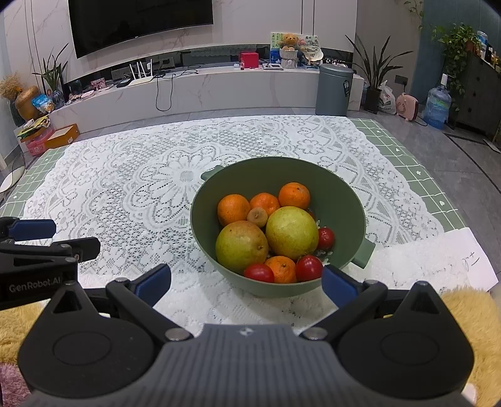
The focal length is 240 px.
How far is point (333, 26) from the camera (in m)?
1.43
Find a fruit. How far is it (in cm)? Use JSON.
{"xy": [240, 243], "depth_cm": 24.7}
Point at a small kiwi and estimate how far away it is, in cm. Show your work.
Location: (258, 215)
Endpoints: (249, 211), (266, 221)
Size in pixels = sqrt((266 - 249)^2 + (221 - 211)^2) = 20 px
Real size: about 2.5 cm
Depth = focal length * real size / size in pixels = 240 * 2.5 / 20 = 30.0 cm
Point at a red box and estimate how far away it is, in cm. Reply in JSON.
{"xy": [249, 58], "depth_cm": 155.4}
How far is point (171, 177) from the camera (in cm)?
43.4
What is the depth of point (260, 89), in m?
1.62
